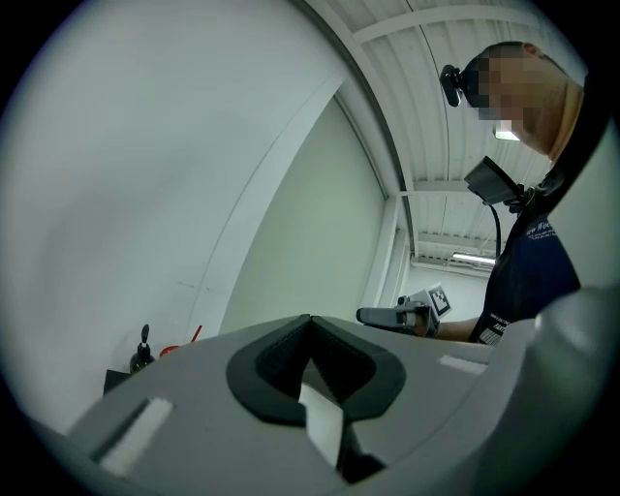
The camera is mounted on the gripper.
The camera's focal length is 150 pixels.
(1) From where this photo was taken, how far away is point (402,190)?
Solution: Maybe 1878 mm.
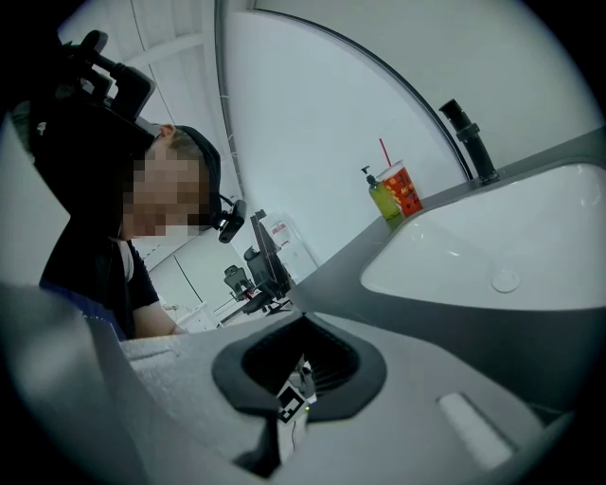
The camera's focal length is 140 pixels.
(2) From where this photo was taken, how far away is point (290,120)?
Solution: Maybe 717 mm.
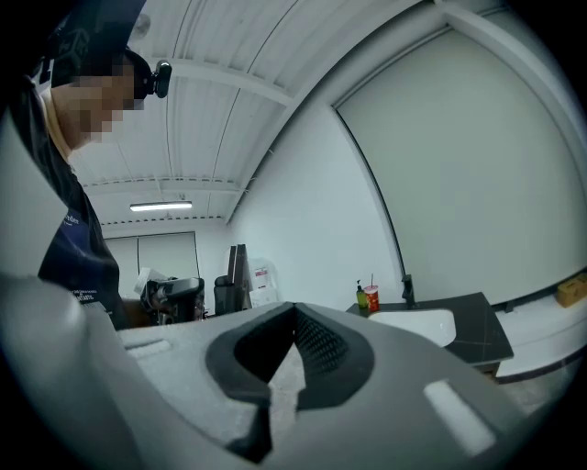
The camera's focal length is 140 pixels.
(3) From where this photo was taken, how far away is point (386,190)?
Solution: Maybe 867 mm.
